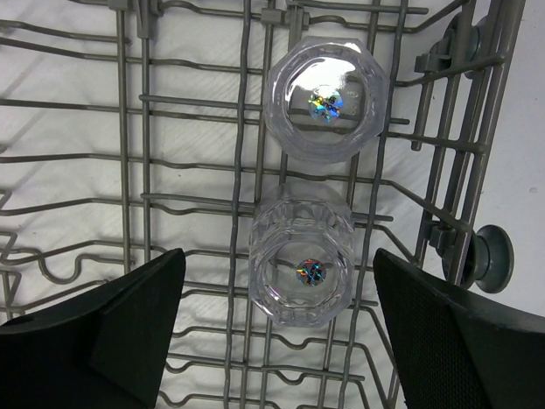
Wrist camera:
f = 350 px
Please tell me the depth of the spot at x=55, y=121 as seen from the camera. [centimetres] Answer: About 21.2 cm.
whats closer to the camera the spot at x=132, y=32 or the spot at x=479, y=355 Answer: The spot at x=479, y=355.
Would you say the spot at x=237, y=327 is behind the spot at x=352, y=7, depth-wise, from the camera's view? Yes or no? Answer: Yes.
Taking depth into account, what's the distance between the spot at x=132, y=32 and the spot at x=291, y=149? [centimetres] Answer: About 13.3 cm.
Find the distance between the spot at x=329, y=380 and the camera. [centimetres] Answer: About 24.7 cm.
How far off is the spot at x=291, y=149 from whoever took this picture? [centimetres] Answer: About 13.5 cm.
